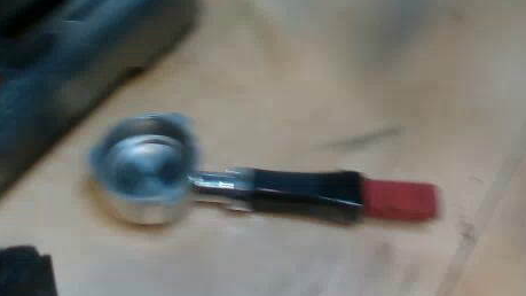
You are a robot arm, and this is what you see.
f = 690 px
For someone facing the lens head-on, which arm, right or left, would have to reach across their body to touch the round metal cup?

Left.

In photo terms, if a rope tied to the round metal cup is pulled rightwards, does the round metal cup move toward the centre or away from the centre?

Toward the centre.

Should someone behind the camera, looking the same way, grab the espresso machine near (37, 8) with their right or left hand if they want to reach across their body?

Right.

